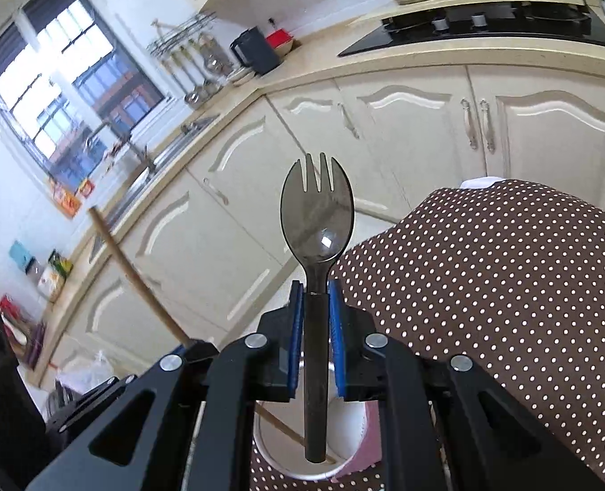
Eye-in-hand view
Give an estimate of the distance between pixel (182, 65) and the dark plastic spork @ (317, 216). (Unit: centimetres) 160.4 cm
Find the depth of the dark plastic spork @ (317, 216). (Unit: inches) 4.7 in
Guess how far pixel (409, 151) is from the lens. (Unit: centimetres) 72.7 cm
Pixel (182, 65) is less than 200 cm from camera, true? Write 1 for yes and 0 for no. 1
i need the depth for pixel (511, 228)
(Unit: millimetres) 236 mm
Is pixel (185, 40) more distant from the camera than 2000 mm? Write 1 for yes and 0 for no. 0
